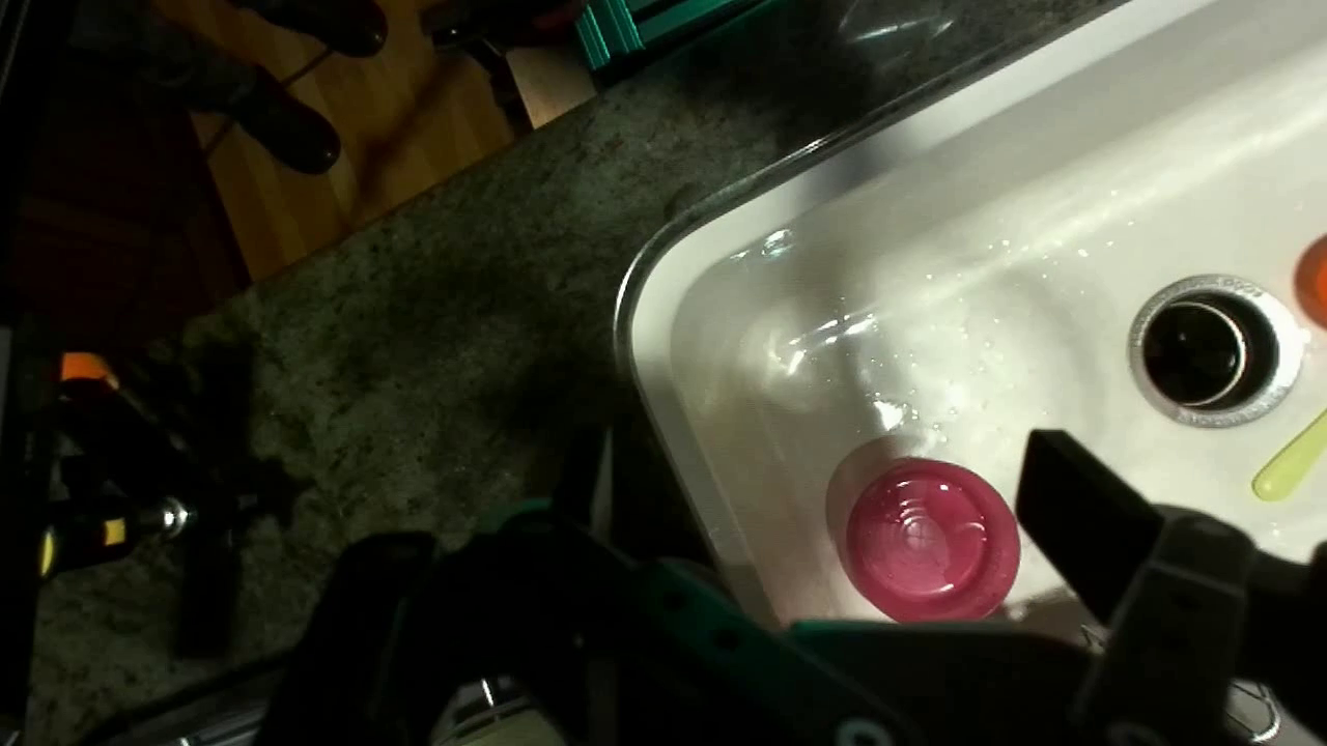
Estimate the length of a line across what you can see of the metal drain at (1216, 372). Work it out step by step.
Physical size ≈ 11.3 cm
Endpoints: (1216, 275), (1216, 427)
Apparent size = 427 - 275 = 152 px
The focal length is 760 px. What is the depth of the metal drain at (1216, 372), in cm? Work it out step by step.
Distance from the camera = focal length · physical size / apparent size = 760 · 11.3 / 152 = 56.5 cm
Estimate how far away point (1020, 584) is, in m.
0.574
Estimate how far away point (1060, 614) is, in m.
0.566
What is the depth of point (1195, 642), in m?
0.084
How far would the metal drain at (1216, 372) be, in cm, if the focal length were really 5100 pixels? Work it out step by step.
Distance from the camera = focal length · physical size / apparent size = 5100 · 11.3 / 152 = 379.1 cm
